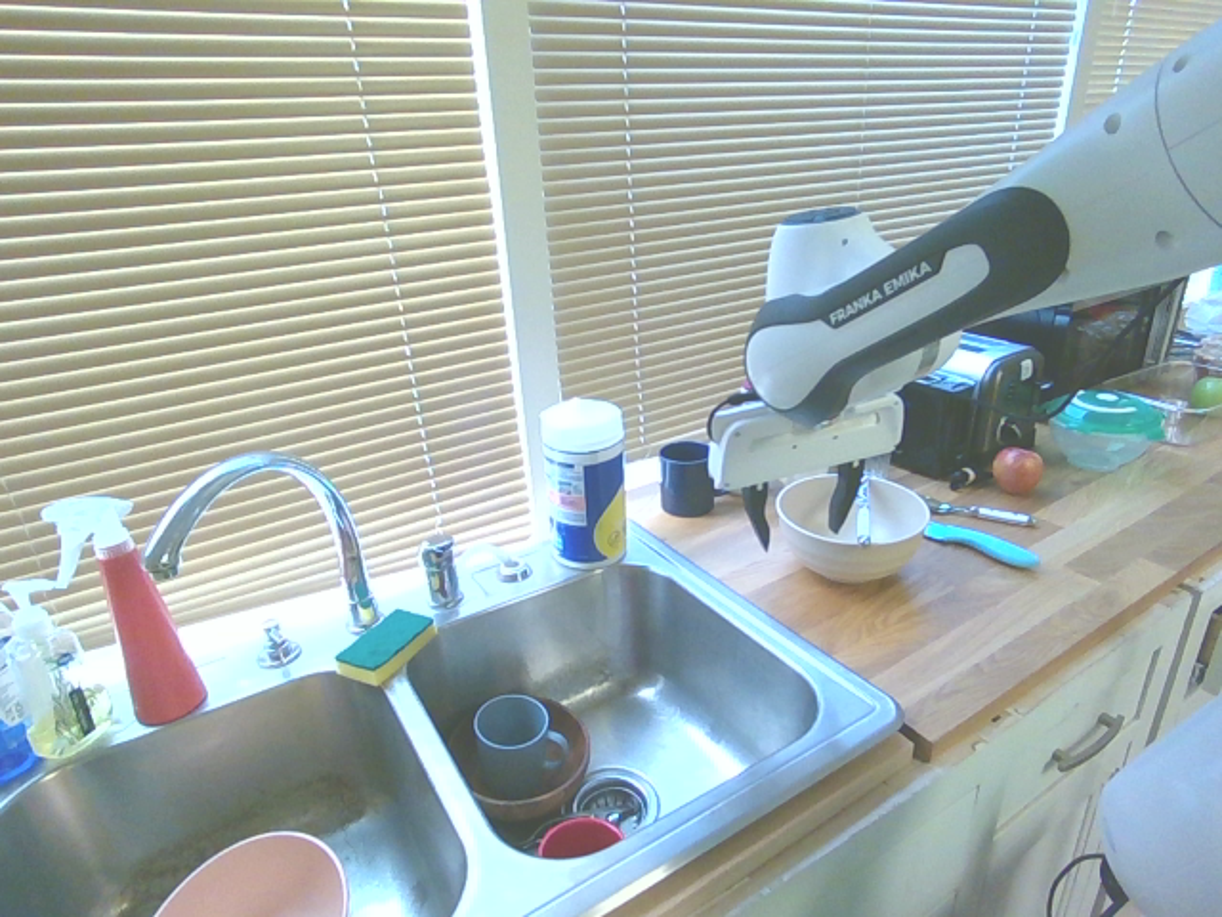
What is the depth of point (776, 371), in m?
0.566
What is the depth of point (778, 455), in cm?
75.1
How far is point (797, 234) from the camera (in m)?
0.632
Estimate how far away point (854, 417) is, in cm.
75.3
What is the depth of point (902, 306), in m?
0.476
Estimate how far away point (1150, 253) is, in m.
0.393
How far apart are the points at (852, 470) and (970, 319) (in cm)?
36.1
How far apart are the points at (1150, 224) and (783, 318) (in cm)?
22.8
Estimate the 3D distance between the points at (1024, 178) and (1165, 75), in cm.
7.5
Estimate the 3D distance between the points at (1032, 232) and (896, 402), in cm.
34.7
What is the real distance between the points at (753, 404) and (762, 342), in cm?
16.3
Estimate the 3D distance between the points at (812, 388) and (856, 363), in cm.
4.3
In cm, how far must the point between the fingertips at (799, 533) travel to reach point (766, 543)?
4.5
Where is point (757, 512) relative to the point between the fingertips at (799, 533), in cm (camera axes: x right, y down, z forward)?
-5.5, -2.6, -4.4
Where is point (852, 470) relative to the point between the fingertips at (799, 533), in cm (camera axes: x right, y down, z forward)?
4.5, -7.0, -4.3
